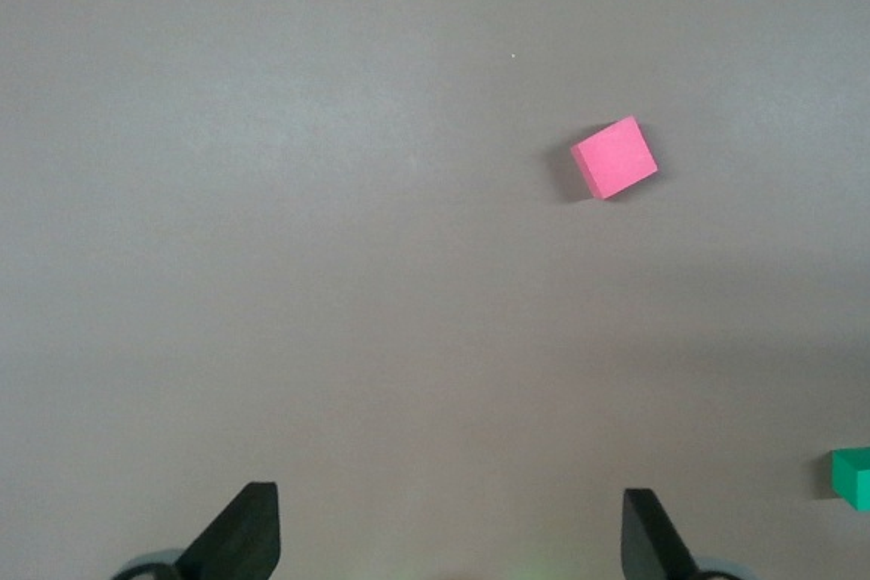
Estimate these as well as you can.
In relation to the pink cube at (x=612, y=157), is the green cube at (x=867, y=478) right or left in the image? Format: JSON
Answer: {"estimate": "right"}
The pink cube at (x=612, y=157) narrower than 40 millimeters? Format: JSON
Answer: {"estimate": false}
As seen in the frame, should the pink cube at (x=612, y=157) be carried up or down to reach the green cube at (x=867, y=478)? Format: JSON
Answer: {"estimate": "down"}
